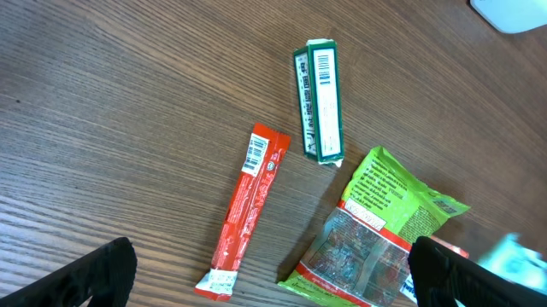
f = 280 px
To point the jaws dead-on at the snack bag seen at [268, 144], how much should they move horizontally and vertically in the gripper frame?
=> Left 0.4 centimetres, down 2.4 centimetres.
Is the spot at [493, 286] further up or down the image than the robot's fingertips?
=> Down.
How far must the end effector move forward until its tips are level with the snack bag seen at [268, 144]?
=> 14.5 centimetres.
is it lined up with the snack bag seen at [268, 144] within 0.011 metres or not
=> No.
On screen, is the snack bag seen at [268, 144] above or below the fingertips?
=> Above.
